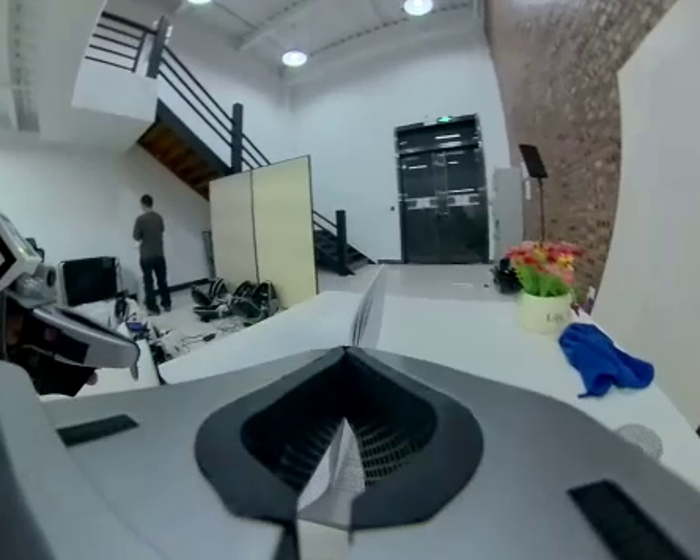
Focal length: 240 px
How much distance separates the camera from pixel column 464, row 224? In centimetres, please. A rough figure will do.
476 centimetres.
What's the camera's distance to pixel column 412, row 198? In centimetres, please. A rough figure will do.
509 centimetres.
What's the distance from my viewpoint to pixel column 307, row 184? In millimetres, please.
2433 millimetres.
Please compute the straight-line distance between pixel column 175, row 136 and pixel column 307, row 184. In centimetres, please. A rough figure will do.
238 centimetres.
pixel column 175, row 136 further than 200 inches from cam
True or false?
False.
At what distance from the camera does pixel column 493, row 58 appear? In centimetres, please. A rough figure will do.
323 centimetres.
